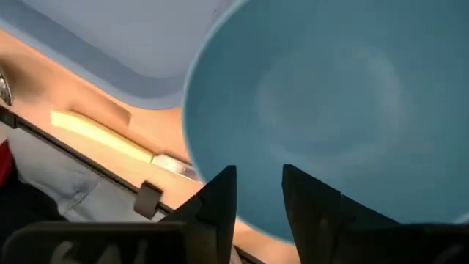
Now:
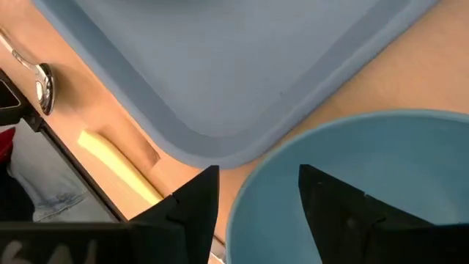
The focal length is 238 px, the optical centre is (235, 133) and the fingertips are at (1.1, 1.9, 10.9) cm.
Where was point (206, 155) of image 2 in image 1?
[162, 94]
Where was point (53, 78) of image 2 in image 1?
[1, 69]
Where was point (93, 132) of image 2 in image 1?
[62, 109]
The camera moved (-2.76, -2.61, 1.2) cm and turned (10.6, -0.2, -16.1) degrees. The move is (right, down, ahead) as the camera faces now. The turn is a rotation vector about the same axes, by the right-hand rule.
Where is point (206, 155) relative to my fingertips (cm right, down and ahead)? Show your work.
In image 1: (162, 94)
Lens distortion: small
Corrected for the turn = (162, 94) rotated by (-10.6, 0.2, 16.1) degrees = (172, 120)
Shift in y = 120 − 155 = -35 px
Pixels from centre = 120 − 133 = -13 px
Depth = (focal length × move down − pixels from centre × move ahead) ÷ shift = (238 × (-2.61) − (-13) × 1.2) ÷ (-35) = (-621.18 − (-15.6)) ÷ (-35) = -605.58 ÷ (-35) = 17.3 cm
Right of the camera = (x − centre x) × depth ÷ focal length = (206 − 235) × 17.3 ÷ 238 = -2.1 cm
Down from the camera = (y − centre y) × depth ÷ focal length = (155 − 133) × 17.3 ÷ 238 = 1.6 cm
From the fingertips = (right, down, depth) − fingertips = (-2.1, 1.6, 17.3) − (1.1, 1.9, 10.9) = (-3.2, -0.3, 6.4) cm
Would closing now pinch that exact spot? no
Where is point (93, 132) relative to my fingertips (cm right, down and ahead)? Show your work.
In image 1: (62, 109)
Lens distortion: small
Corrected for the turn = (62, 109) rotated by (-10.6, 0.2, 16.1) degrees = (74, 107)
Shift in y = 107 − 132 = -25 px
Pixels from centre = 107 − 133 = -26 px
Depth = (focal length × move down − pixels from centre × move ahead) ÷ shift = (238 × (-2.61) − (-26) × 1.2) ÷ (-25) = (-621.18 − (-31.2)) ÷ (-25) = -589.98 ÷ (-25) = 23.6 cm
Right of the camera = (x − centre x) × depth ÷ focal length = (93 − 235) × 23.6 ÷ 238 = -14.1 cm
Down from the camera = (y − centre y) × depth ÷ focal length = (132 − 133) × 23.6 ÷ 238 = -0.1 cm
From the fingertips = (right, down, depth) − fingertips = (-14.1, -0.1, 23.6) − (1.1, 1.9, 10.9) = (-15.2, -2.0, 12.7) cm
Would closing now pinch that exact spot? no
